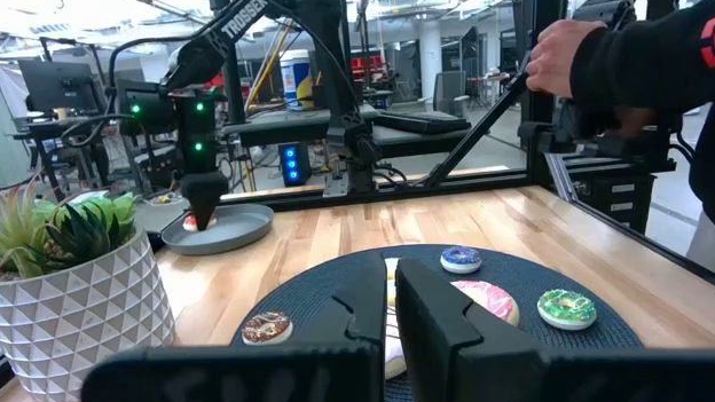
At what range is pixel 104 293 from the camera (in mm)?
320

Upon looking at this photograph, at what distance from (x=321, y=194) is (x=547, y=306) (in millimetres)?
544

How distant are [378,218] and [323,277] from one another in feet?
0.71

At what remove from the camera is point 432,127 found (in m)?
0.81

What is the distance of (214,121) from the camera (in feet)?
1.86

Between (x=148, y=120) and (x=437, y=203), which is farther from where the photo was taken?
(x=437, y=203)

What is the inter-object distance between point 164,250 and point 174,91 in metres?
0.28

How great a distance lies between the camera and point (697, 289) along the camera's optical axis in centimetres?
40.4

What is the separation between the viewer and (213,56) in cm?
55.2

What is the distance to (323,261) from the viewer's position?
1.829 ft

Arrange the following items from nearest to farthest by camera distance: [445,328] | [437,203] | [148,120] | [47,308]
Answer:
[445,328], [47,308], [148,120], [437,203]

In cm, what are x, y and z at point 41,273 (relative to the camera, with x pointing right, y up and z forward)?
(-28.4, -6.5, 33.1)

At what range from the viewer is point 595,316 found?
343 mm

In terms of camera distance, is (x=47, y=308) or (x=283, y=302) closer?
(x=47, y=308)

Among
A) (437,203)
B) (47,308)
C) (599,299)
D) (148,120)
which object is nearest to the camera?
(47,308)

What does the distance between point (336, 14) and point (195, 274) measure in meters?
0.49

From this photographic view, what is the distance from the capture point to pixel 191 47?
1.741 ft

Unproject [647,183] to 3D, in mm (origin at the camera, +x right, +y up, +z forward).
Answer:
(628, 37, 791)

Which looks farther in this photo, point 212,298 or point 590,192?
point 590,192

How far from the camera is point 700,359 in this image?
3.6 cm

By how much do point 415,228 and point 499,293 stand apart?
0.28 m

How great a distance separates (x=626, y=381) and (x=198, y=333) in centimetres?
45.6

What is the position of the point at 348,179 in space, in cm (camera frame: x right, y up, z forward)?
(-1.8, 4.6, 79.0)
